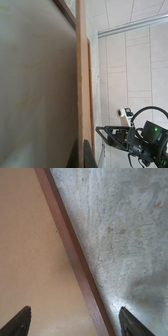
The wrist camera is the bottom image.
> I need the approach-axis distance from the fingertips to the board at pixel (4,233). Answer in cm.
approximately 13 cm
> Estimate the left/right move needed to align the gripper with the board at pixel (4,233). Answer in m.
left by 0.14 m
